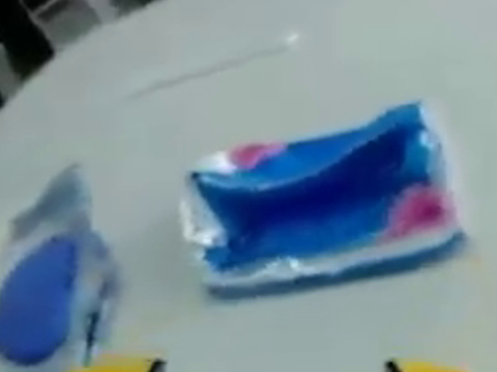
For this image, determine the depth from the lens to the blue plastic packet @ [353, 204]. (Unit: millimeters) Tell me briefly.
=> Estimated at 216 millimeters.
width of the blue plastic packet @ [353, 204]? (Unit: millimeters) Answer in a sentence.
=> I'd estimate 138 millimeters.
